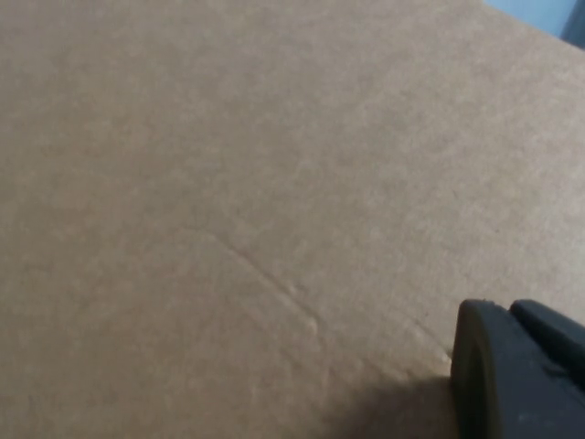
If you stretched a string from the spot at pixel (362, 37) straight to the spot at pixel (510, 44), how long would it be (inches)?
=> ~2 in
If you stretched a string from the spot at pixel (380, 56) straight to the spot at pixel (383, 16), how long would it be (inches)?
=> ~1 in
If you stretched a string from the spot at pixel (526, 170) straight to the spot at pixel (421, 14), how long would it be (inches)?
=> ~3 in
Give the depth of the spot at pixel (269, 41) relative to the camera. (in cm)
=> ~19 cm
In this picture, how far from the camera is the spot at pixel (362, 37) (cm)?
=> ~20 cm
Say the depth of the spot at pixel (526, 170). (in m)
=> ~0.16 m
